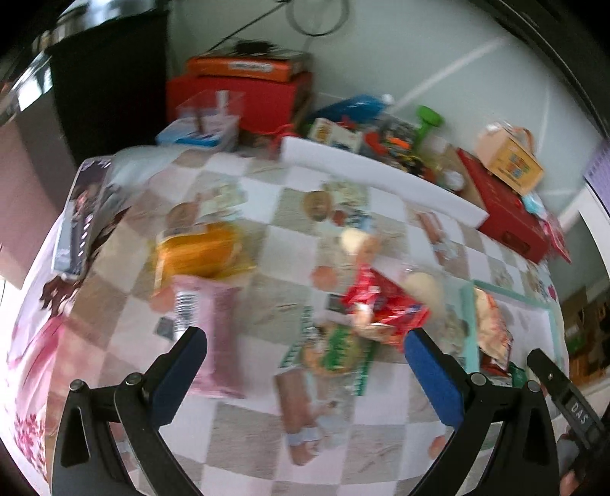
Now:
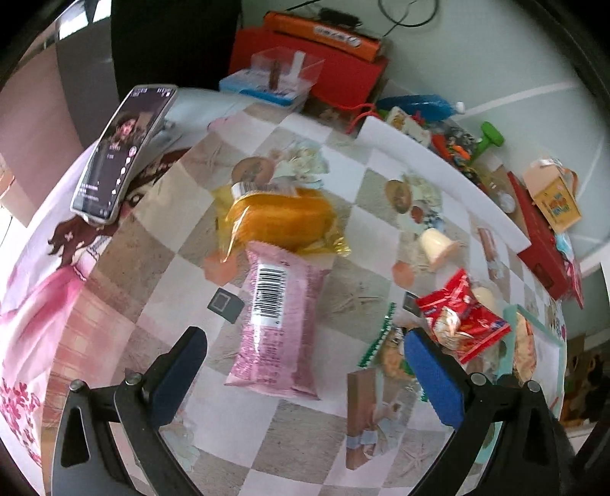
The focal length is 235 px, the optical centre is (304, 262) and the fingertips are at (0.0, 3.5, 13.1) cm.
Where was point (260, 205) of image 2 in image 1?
[175, 246]
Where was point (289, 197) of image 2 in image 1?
[196, 235]
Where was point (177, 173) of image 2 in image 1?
[122, 230]
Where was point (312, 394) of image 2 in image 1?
[234, 393]
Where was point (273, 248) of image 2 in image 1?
[190, 278]
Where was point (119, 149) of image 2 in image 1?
[79, 217]
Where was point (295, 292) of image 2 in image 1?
[204, 309]
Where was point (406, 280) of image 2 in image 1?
[328, 283]
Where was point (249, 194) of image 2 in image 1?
[167, 239]
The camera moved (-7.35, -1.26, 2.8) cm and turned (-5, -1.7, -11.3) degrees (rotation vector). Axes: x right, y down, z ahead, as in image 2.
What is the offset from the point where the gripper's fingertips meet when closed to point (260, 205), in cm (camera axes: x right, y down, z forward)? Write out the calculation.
In image 1: (175, 246)
Lens distortion: too large to triangulate
Depth ≈ 16.2 cm
Right of the camera ≈ -3.1 cm
Down from the camera ≈ -4.1 cm
From the fingertips = (right, down, depth) - fingertips = (-3.1, -4.1, 16.2) - (0.0, 3.5, 13.1) = (-3.1, -7.6, 3.1) cm
Would the fingertips close on that exact spot? no
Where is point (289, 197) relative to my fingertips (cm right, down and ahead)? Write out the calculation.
In image 1: (196, 235)
Lens distortion: too large to triangulate
Depth ≈ 17.1 cm
Right of the camera = (x - centre x) × depth / focal length = (289 - 304) × 17.1 / 235 = -1.1 cm
Down from the camera = (y - centre y) × depth / focal length = (197 - 262) × 17.1 / 235 = -4.7 cm
From the fingertips = (right, down, depth) - fingertips = (-1.1, -4.7, 17.1) - (0.0, 3.5, 13.1) = (-1.1, -8.2, 4.0) cm
Would the fingertips close on that exact spot? no
